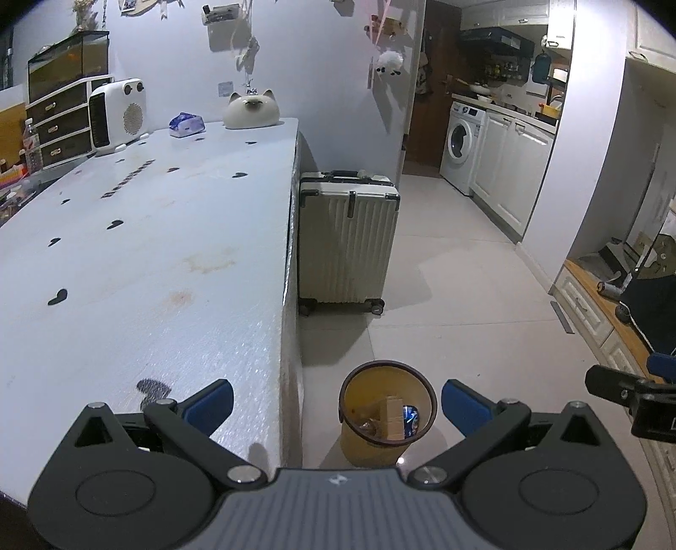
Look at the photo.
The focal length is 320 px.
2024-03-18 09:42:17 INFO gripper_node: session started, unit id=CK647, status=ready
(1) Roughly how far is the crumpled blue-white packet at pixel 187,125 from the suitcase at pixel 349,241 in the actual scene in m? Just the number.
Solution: 0.681
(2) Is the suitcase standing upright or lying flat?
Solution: The suitcase is standing upright on its wheels.
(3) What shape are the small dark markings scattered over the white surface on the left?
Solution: Hearts
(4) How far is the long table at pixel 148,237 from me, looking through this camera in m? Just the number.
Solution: 0.325
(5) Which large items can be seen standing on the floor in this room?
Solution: Table, suitcase, waste bin, washing machine, cabinets
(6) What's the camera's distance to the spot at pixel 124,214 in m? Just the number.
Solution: 0.374
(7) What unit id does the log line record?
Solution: CK647
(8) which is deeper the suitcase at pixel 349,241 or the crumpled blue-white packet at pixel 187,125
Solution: suitcase
